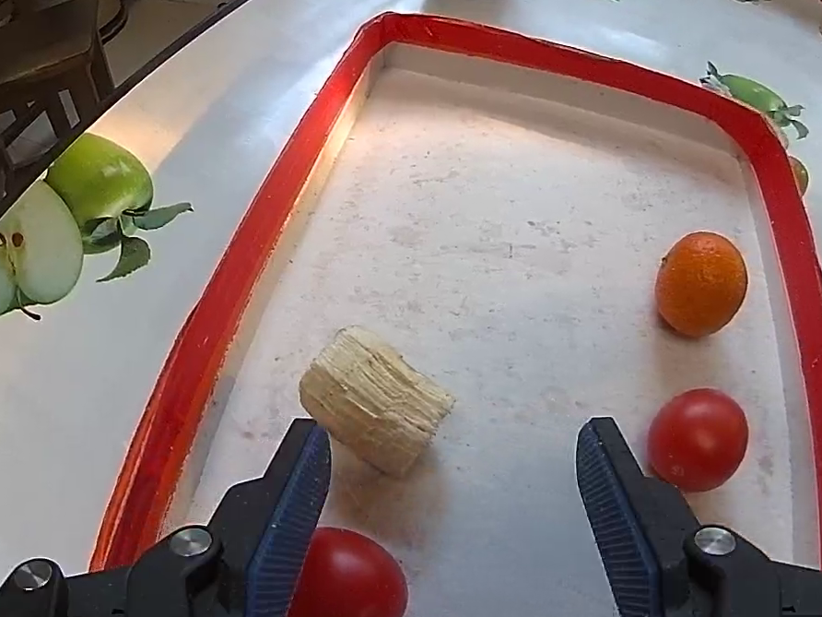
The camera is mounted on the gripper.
Scanning sideways across the image, starting from which edge, left or right, would the orange fruit near (702, 272) turn up later? left
To pass between the orange fruit near (702, 272) and the beige chunk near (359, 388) without going around either, which side of the orange fruit near (702, 272) should the fingers skim past, right or left? left
Does the left half of the photo contain more or less of the red-rimmed tray near (181, 401) than the right half? more
